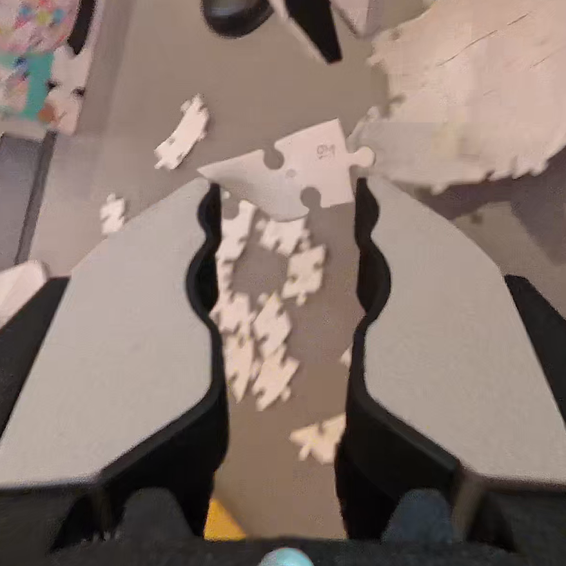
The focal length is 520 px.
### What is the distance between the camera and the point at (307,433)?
12.9 inches

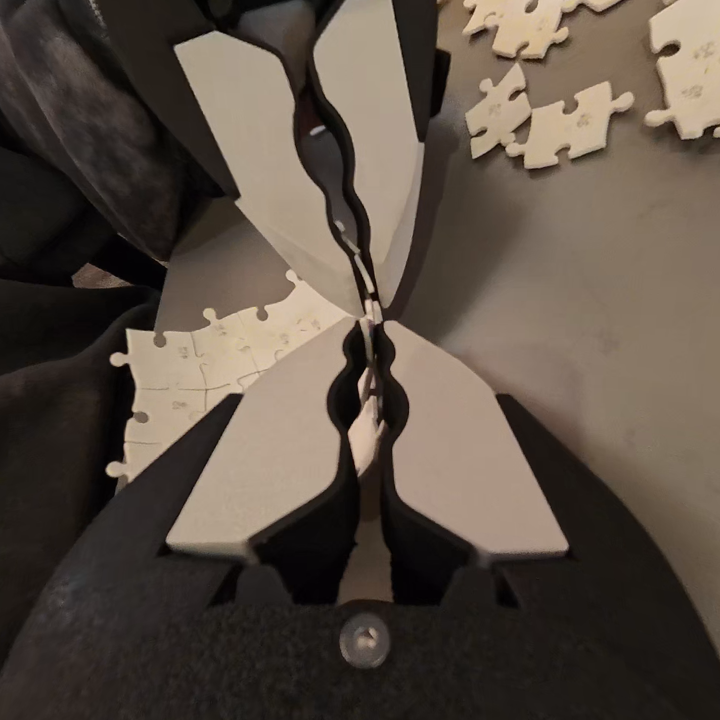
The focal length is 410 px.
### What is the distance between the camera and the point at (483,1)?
7.5 inches

